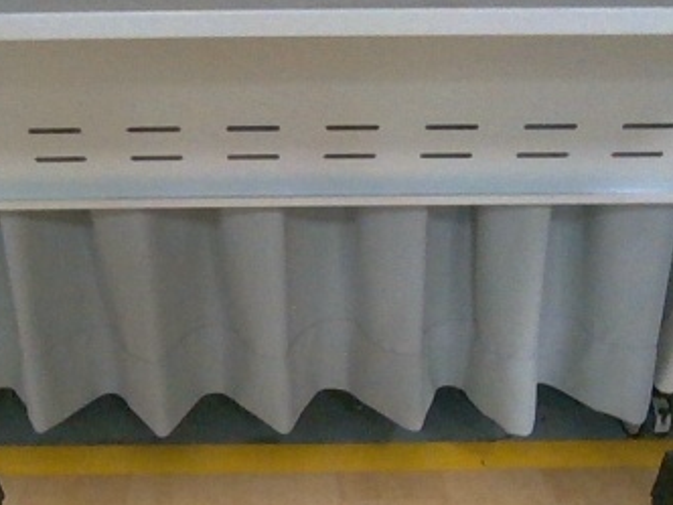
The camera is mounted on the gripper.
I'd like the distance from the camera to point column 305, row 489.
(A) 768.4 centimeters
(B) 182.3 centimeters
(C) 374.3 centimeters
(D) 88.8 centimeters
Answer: (D) 88.8 centimeters
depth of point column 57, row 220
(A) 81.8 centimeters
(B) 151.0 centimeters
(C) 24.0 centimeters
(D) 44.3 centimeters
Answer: (A) 81.8 centimeters
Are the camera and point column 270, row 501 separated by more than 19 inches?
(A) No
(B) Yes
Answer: (B) Yes
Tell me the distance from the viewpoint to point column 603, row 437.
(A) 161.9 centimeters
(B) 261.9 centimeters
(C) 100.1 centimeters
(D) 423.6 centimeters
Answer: (C) 100.1 centimeters
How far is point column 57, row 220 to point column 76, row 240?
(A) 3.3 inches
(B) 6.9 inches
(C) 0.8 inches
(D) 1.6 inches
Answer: (D) 1.6 inches
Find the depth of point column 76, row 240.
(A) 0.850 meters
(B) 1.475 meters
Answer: (A) 0.850 meters
